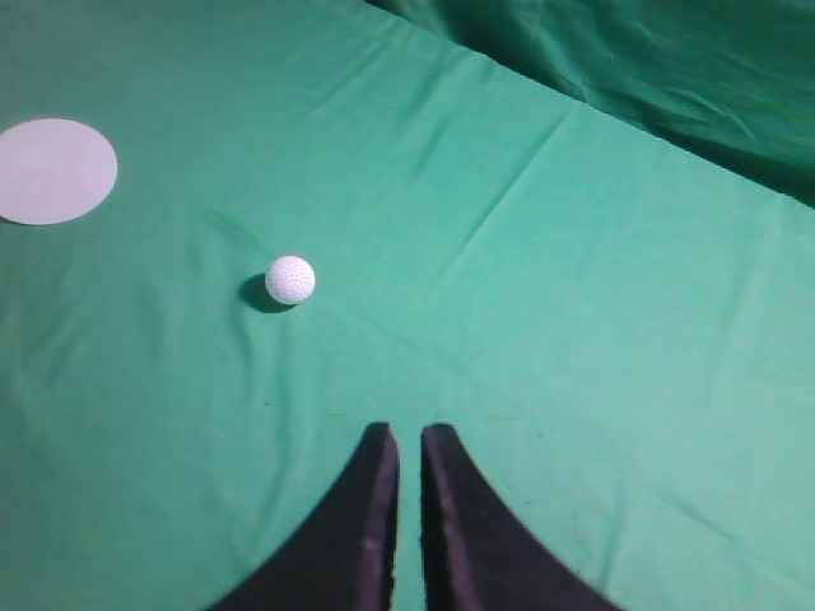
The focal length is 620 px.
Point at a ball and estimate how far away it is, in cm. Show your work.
Pixel: (289, 276)
Edge pixels: (265, 280), (315, 280)
Size in the image = 315 − 265 = 50 px
True size ≈ 3.9 cm
Distance from the camera = focal length × true size ÷ size in the image = 620 × 3.9 ÷ 50 = 48.4 cm
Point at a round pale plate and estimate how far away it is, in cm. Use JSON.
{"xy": [57, 162], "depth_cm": 59.0}
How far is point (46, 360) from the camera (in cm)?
48.8
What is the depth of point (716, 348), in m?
0.525
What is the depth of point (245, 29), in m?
0.723
